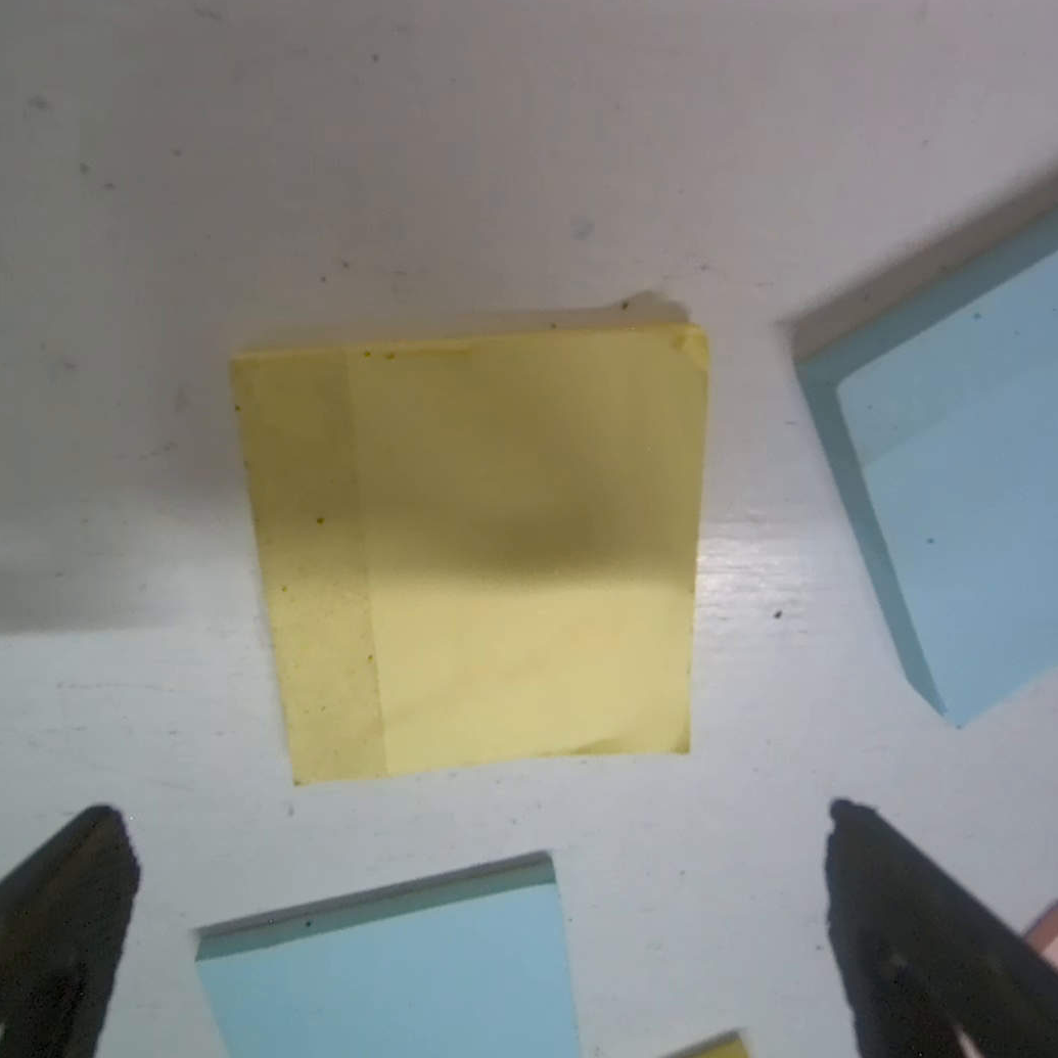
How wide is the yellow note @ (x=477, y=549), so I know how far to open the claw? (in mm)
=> 77 mm
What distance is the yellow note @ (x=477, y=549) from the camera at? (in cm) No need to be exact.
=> 12 cm
